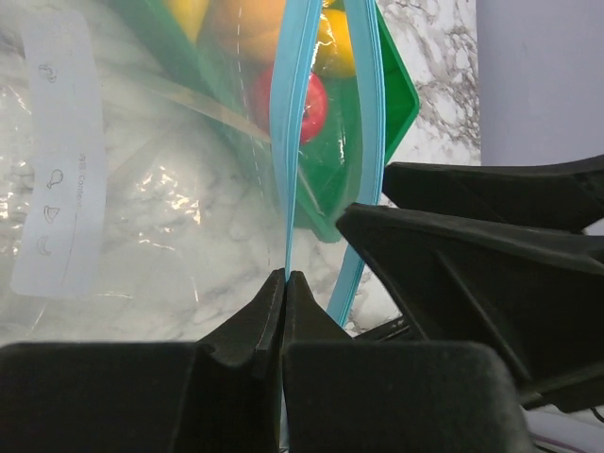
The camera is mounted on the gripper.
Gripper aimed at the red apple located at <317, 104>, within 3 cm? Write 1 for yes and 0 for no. 0
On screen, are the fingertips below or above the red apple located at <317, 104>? below
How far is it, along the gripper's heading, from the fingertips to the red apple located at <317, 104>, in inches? 9.0
